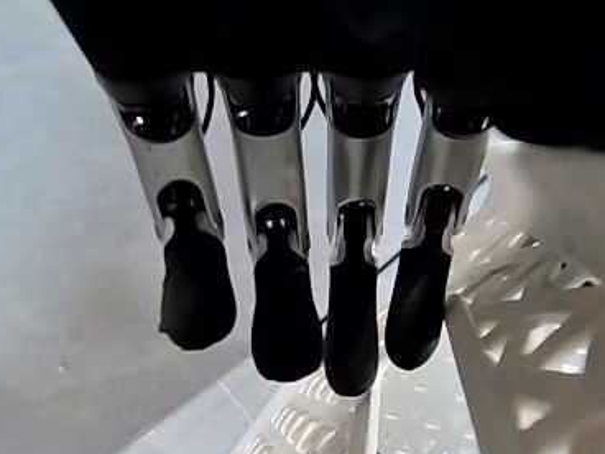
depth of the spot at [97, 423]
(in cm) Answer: 58 centimetres.
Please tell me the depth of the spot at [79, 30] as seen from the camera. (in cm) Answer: I'd estimate 7 centimetres.
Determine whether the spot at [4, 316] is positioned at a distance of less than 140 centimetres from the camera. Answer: yes
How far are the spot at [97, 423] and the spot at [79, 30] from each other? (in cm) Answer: Around 60 centimetres.
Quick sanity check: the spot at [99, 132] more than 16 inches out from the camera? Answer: yes
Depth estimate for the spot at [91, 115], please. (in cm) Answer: 61 centimetres from the camera.
